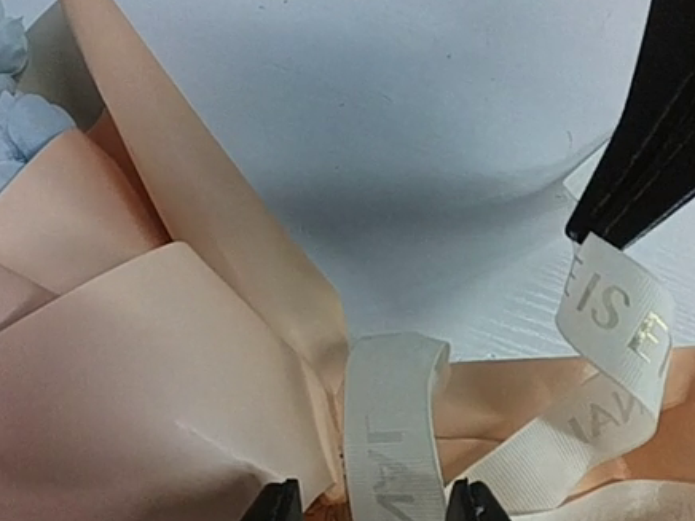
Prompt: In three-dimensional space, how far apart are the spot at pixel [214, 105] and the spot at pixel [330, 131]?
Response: Around 5.5 cm.

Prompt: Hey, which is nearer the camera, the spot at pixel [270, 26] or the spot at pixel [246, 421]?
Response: That's the spot at pixel [246, 421].

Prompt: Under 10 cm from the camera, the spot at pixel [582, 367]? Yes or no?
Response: No

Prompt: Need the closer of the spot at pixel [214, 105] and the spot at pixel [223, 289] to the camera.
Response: The spot at pixel [223, 289], by the look of it.

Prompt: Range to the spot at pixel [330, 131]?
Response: Around 23.6 cm.

